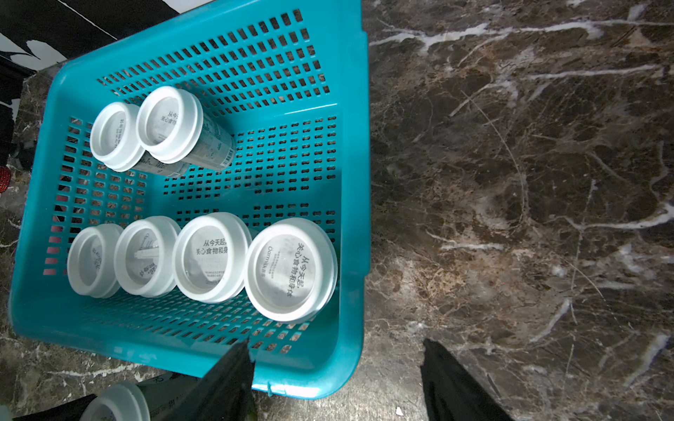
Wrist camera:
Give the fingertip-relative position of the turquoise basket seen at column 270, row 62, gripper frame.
left by 64 mm, then up by 110 mm, then forward by 206 mm
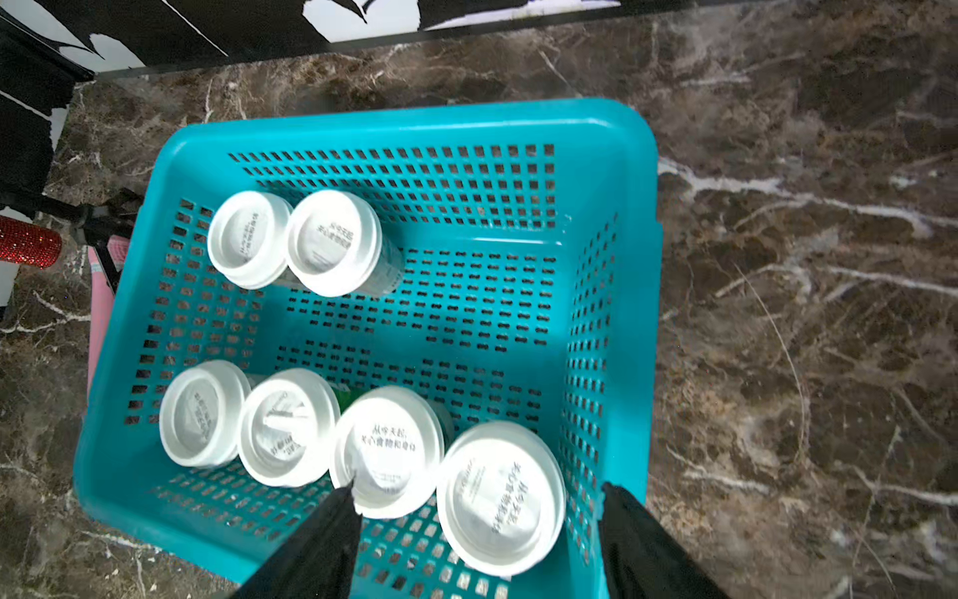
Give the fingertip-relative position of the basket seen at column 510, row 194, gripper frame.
right by 24 mm, then up by 48 mm, then forward by 182 mm
